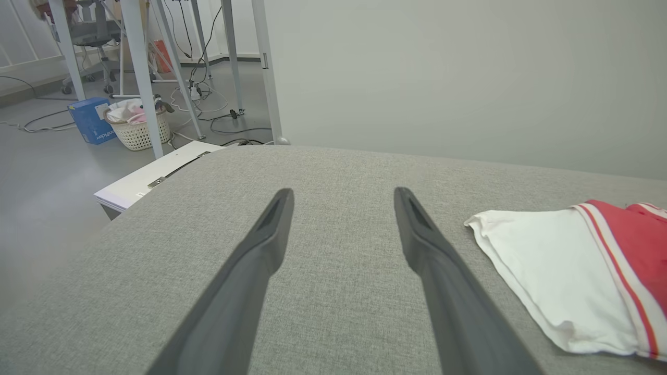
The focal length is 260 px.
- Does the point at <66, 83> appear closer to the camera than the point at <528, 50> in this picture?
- Nope
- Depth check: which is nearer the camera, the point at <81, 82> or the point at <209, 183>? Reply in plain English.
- Between the point at <209, 183> and the point at <81, 82>, the nearer to the camera turns out to be the point at <209, 183>.
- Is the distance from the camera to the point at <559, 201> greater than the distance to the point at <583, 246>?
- Yep
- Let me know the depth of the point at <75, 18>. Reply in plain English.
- Relative to the camera, the point at <75, 18> sits at a depth of 171.7 cm.
